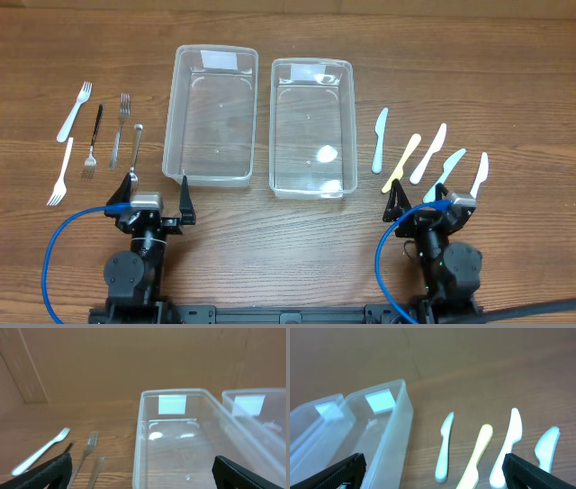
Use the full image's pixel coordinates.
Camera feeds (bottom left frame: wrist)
### fingertips to the white label at (172, 404), forward component along the tool axis only? In cm, please. Leave out the unit.
32.7

### Is the white label at (172, 404) located at the right of the gripper, in this picture? Answer yes or no.
Yes

